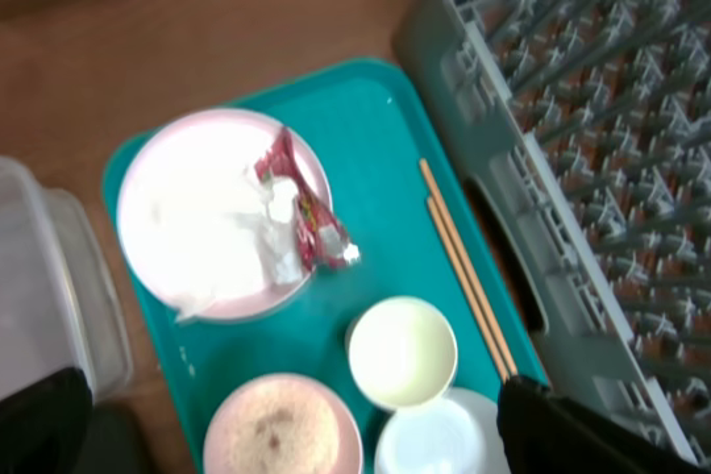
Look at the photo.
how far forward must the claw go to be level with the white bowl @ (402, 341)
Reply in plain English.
Something like 17.1 cm.
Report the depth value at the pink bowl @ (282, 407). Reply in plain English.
36.3 cm from the camera.
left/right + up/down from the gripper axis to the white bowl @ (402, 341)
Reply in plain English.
You'd move 7.6 cm right and 12.8 cm down.
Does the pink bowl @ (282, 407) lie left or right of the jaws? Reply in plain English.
Left, that's it.
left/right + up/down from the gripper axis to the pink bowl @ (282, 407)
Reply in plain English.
It's 1.2 cm left and 21.7 cm down in the gripper's frame.
